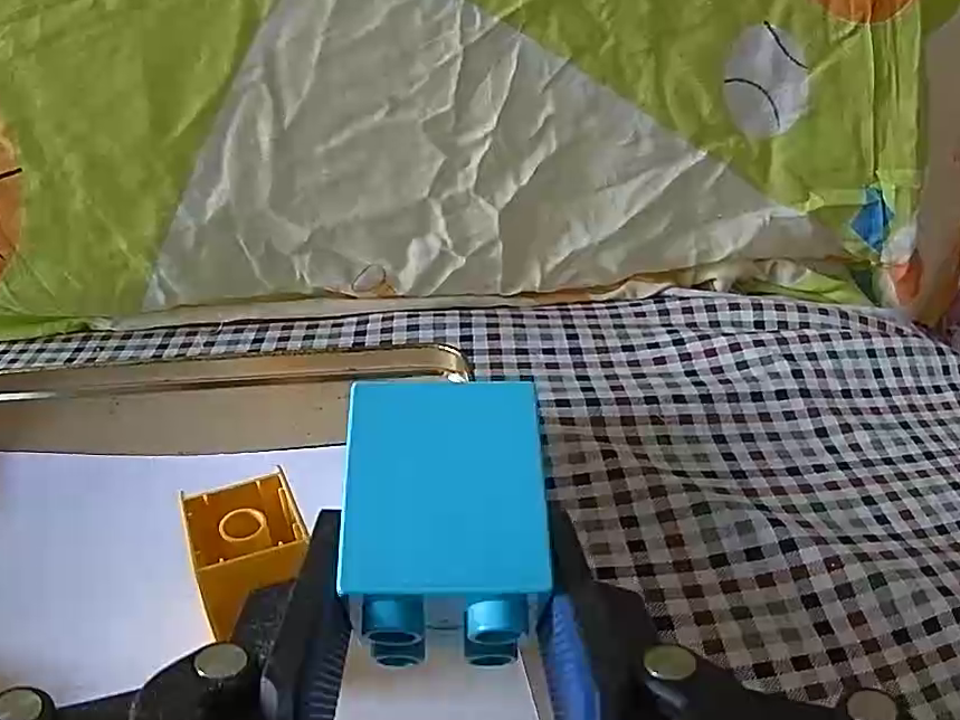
<question>I'd like to know the width of the blue block located at (445, 503). Use cm.</question>
<answer>3.0 centimeters</answer>
<question>The blue block located at (445, 503) is how far from the camera? Use cm.</question>
<answer>10.2 centimeters</answer>
